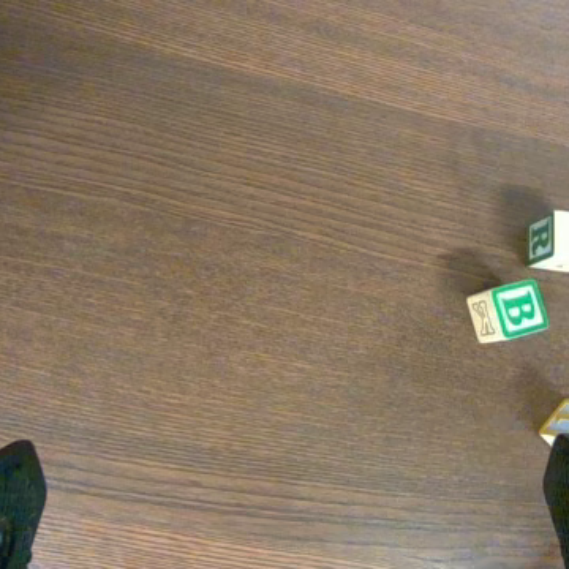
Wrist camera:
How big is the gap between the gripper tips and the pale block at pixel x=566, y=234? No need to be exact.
27 centimeters, roughly.

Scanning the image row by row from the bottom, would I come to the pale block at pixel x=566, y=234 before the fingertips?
No.

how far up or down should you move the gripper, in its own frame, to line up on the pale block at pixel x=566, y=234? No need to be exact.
You'd move 4 centimeters down.

